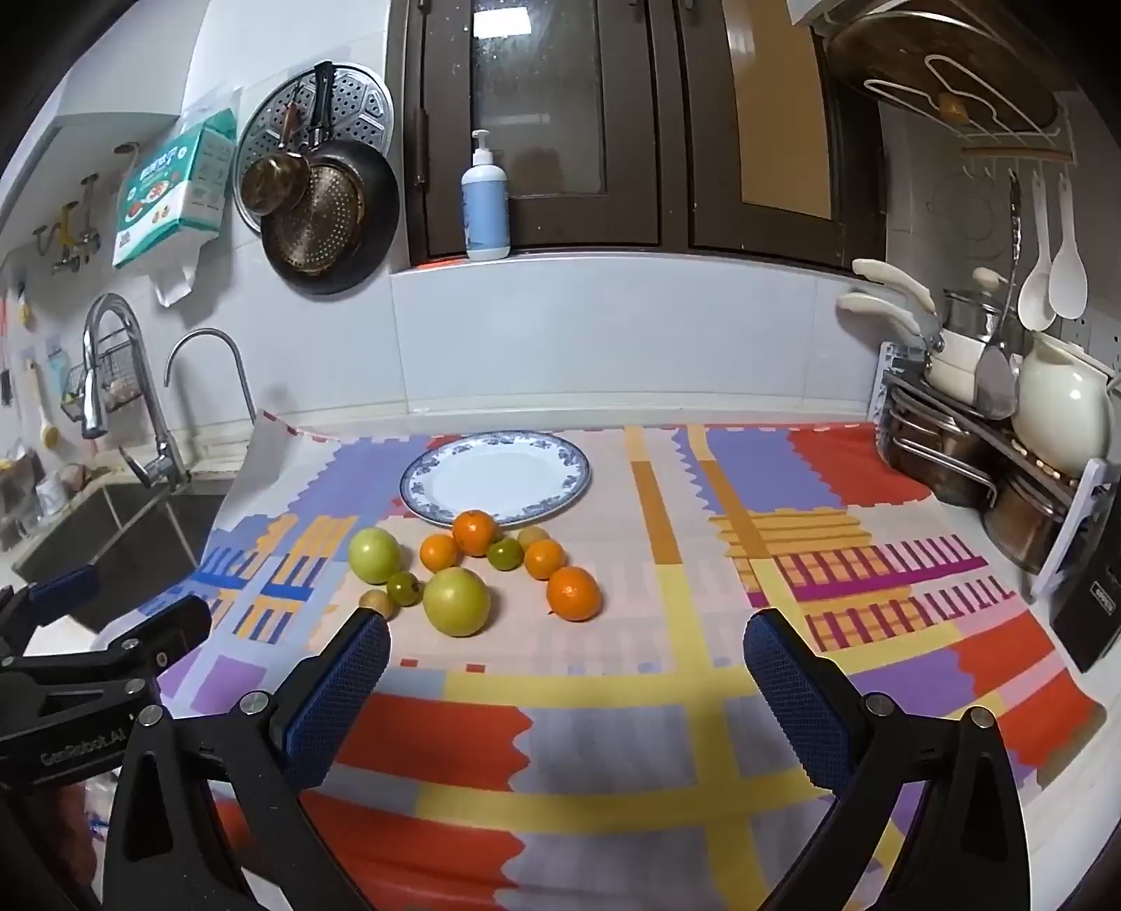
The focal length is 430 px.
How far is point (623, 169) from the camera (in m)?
0.48
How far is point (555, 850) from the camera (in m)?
0.16
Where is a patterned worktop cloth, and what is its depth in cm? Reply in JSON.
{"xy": [543, 764], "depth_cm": 21.1}
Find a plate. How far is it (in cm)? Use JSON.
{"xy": [519, 476], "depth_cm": 50.7}
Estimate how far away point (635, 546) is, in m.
0.39
